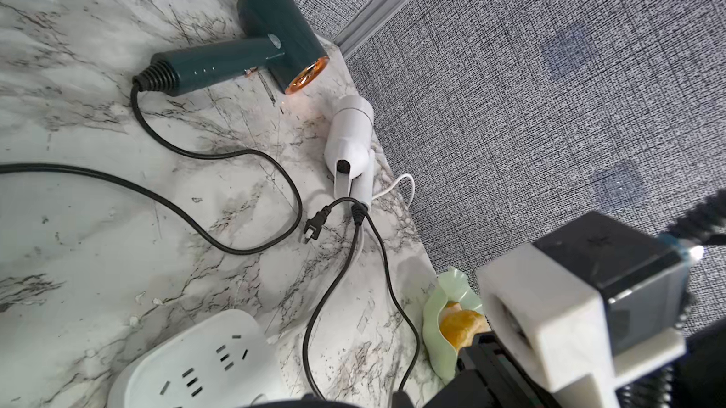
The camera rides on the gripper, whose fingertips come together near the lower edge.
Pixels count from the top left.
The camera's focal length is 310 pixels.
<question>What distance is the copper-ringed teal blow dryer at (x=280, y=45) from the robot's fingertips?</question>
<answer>388 millimeters in a straight line.</answer>
